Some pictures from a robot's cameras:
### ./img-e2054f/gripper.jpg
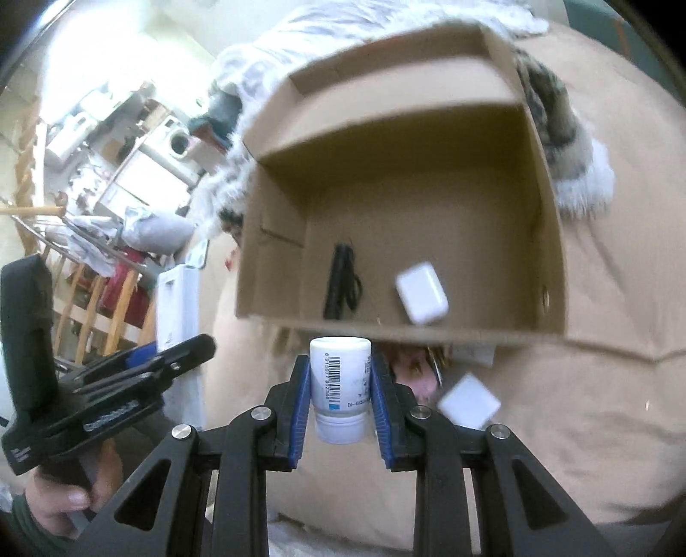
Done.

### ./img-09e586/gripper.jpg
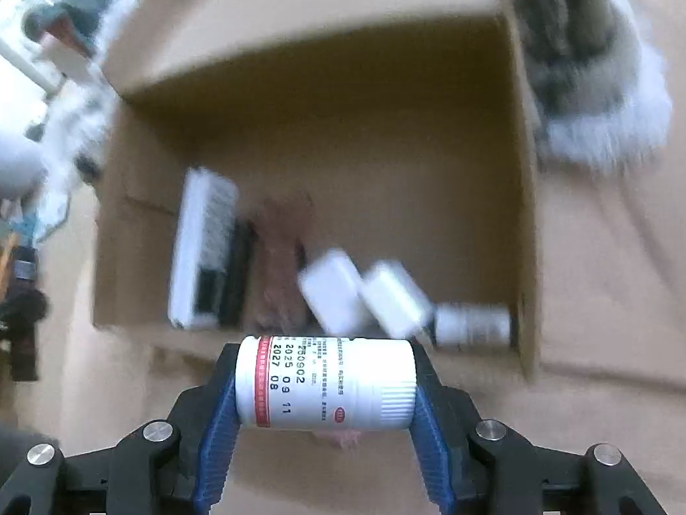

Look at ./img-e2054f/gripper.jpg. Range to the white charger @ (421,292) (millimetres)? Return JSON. {"value_mm": 239}
